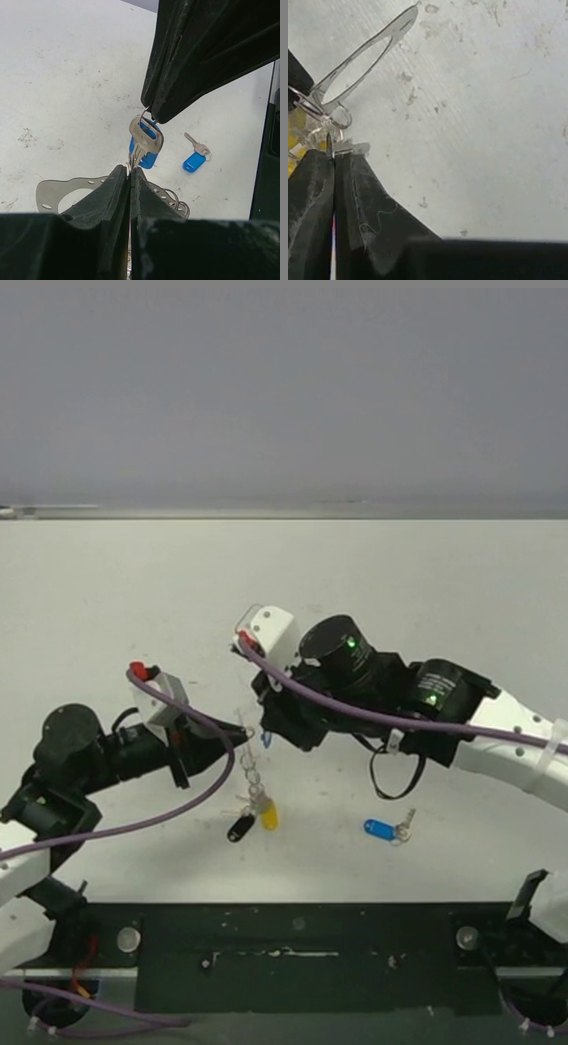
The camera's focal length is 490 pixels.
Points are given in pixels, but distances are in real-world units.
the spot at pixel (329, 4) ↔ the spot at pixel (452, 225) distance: 192 mm
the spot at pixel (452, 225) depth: 381 mm
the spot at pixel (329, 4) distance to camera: 363 mm
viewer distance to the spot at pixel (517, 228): 387 mm
